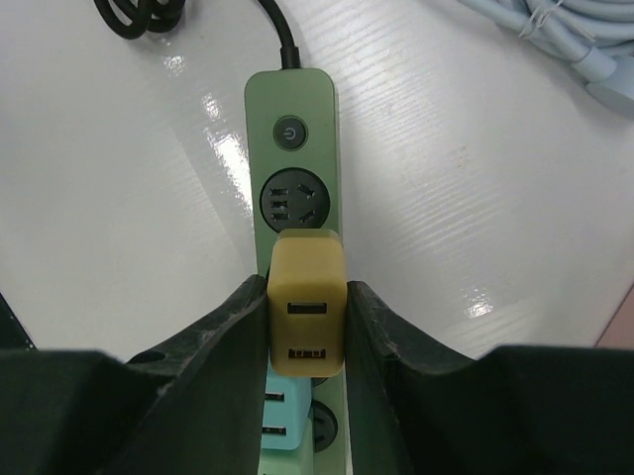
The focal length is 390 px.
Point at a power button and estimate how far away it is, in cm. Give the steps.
Position in the image: (288, 134)
Endpoints: (290, 116), (290, 149)
Span in the image = 149 - 116 = 33 px
Real span ≈ 1.6 cm
Depth = focal length * real span / span in the image = 390 * 1.6 / 33 = 18.9 cm
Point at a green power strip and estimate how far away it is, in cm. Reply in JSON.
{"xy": [294, 189], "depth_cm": 19.9}
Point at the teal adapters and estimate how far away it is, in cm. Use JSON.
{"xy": [282, 410], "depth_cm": 17.7}
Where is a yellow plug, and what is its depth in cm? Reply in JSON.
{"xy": [305, 302], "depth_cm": 12.3}
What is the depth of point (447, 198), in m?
0.222
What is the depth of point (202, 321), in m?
0.095
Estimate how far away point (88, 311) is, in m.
0.263
